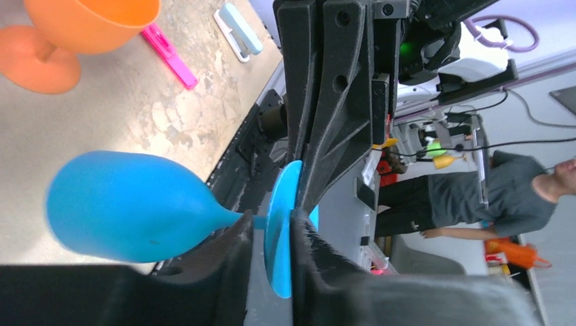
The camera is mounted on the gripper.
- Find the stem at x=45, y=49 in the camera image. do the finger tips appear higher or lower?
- lower
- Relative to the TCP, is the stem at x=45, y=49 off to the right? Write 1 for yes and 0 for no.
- 0
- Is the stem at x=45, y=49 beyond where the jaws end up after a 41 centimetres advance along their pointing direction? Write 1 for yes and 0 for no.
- 0
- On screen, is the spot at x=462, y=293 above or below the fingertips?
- below
